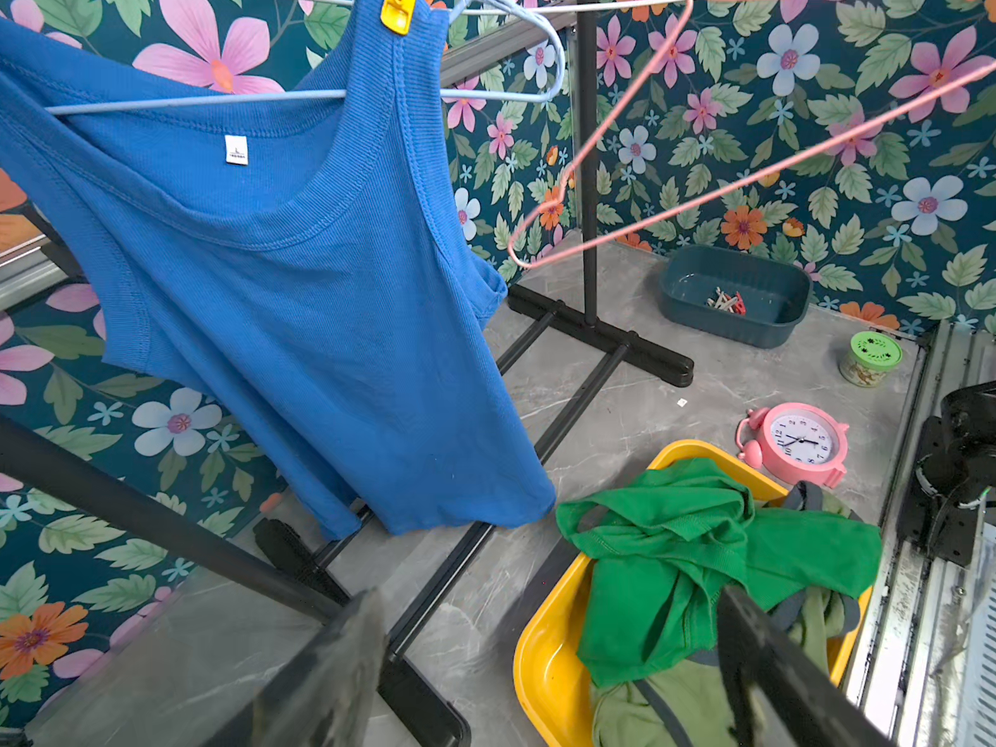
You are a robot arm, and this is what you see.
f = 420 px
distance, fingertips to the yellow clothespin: 24 centimeters
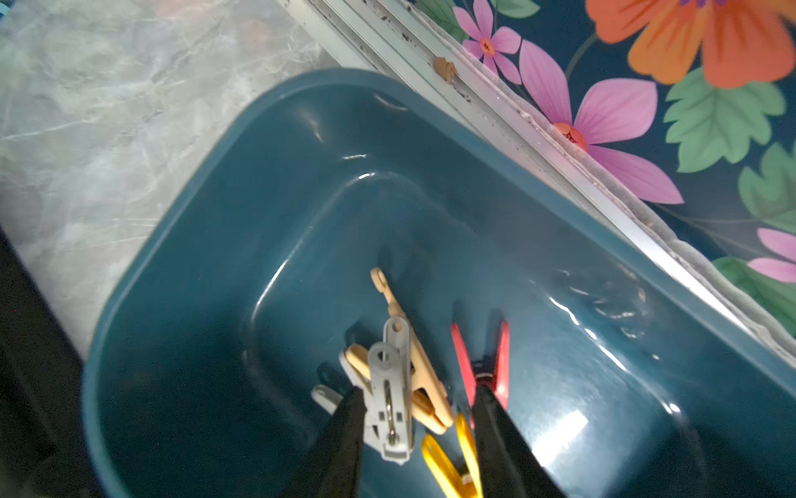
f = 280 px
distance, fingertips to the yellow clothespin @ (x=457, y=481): 7 centimeters
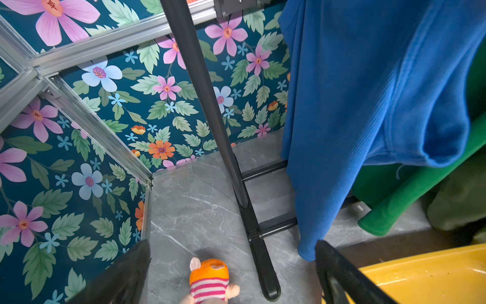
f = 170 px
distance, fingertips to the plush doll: 31 centimeters
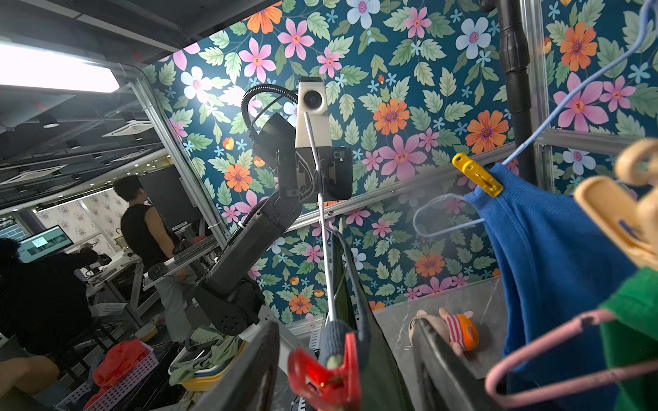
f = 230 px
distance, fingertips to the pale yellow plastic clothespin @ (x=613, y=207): 12 centimeters
